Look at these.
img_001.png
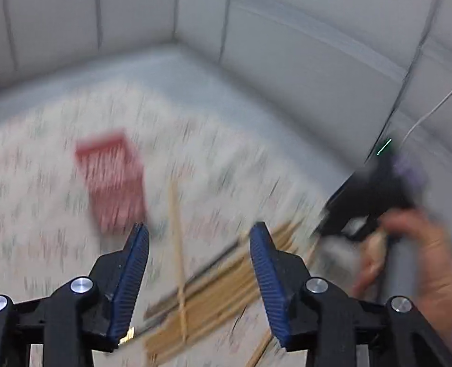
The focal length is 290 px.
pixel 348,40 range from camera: 0.703 metres
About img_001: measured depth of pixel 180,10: 1.237 metres
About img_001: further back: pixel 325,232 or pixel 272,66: pixel 272,66
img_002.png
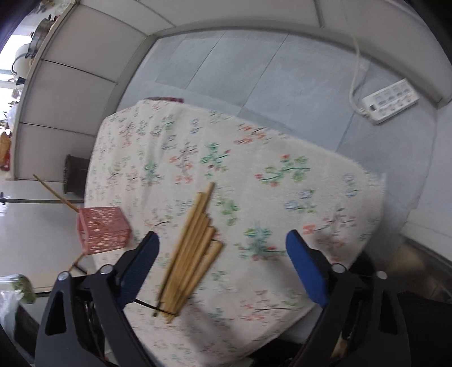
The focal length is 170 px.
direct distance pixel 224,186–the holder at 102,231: 0.246 metres
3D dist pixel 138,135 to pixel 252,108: 0.332 metres
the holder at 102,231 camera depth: 0.257 metres
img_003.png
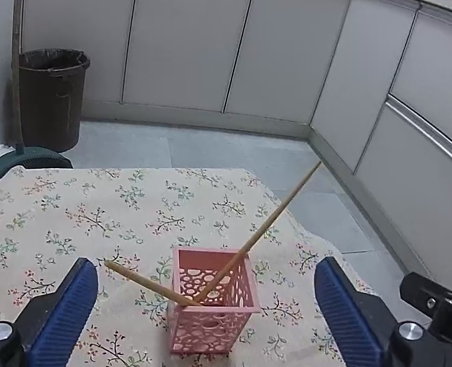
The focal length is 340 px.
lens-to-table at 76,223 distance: 0.446 metres
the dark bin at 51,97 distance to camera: 0.891 metres
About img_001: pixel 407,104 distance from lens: 0.647 metres
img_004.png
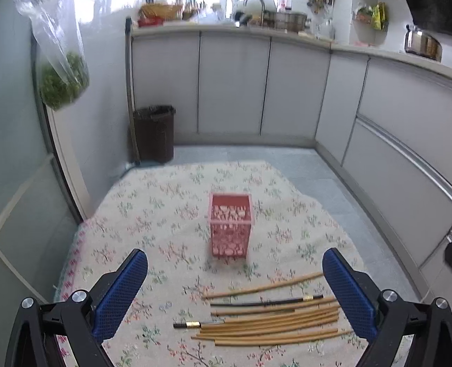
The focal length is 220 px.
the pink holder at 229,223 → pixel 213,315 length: 0.158 metres
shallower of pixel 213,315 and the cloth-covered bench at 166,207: pixel 213,315
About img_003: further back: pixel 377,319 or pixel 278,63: pixel 278,63
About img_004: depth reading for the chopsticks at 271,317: 0.293 metres
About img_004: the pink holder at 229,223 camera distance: 0.344 metres
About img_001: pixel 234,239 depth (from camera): 0.396 metres
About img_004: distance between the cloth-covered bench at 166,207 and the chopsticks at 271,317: 0.342 metres
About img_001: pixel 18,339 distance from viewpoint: 0.061 metres
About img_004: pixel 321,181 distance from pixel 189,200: 0.891 metres
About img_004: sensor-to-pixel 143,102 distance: 1.197 metres
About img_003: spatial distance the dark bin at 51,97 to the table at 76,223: 0.623 metres
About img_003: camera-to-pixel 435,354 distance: 0.068 metres
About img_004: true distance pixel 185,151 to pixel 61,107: 1.078 metres
